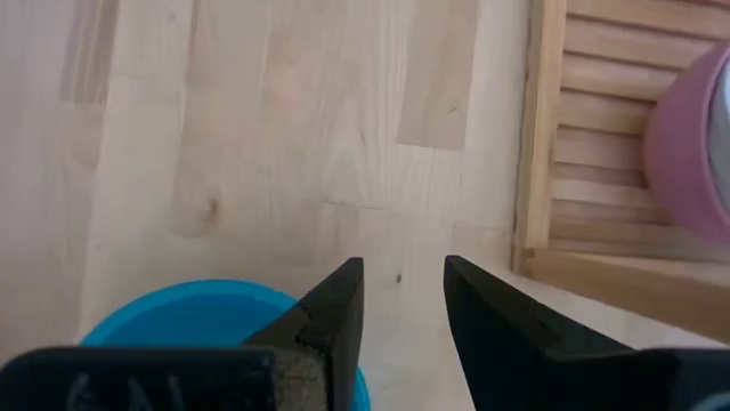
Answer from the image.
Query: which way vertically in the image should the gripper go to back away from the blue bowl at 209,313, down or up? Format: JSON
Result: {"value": "up"}
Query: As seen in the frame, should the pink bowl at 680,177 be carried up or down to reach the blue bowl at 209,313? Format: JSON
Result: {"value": "down"}
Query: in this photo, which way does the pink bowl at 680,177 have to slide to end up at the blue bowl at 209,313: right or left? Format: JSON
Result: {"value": "left"}
